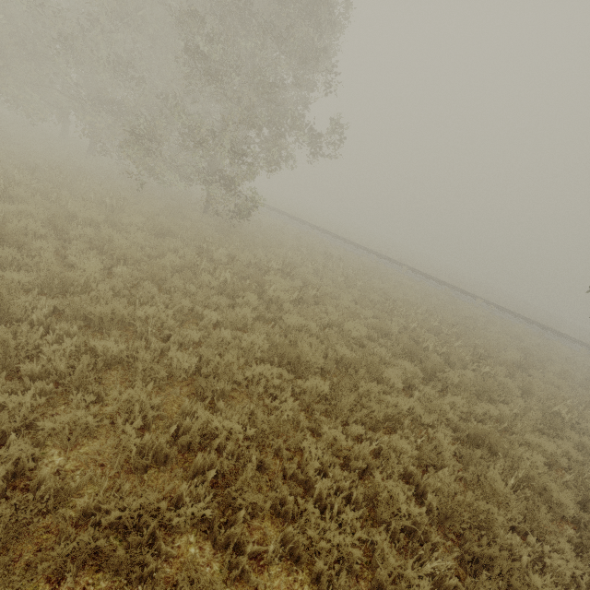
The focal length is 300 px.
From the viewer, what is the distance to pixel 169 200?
51.6 feet

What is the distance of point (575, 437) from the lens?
305 inches

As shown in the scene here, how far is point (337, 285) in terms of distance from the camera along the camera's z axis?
13117mm

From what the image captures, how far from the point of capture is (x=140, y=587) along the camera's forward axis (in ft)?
8.53

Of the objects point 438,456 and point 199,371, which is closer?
point 199,371

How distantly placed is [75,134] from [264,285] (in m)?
27.8

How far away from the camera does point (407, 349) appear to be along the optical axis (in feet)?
29.4

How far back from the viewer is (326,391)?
17.5 feet

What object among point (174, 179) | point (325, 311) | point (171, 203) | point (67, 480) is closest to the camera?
point (67, 480)

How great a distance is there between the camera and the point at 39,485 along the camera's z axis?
9.27 feet

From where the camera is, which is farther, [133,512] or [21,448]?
[21,448]

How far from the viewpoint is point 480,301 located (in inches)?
898

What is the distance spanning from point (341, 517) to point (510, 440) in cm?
575

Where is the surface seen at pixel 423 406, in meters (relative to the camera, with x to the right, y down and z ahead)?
(2.86, 2.47, 6.55)

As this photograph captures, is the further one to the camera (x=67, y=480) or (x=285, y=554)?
(x=285, y=554)

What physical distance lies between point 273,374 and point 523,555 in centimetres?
428

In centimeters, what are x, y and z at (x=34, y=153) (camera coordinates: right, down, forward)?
(-1143, -621, 1295)

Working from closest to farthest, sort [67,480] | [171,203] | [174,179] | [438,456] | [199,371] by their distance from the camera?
[67,480] → [199,371] → [438,456] → [174,179] → [171,203]

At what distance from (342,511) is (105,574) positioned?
2.52 meters

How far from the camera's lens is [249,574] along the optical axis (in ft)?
9.35

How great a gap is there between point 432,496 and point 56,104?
74.8 ft
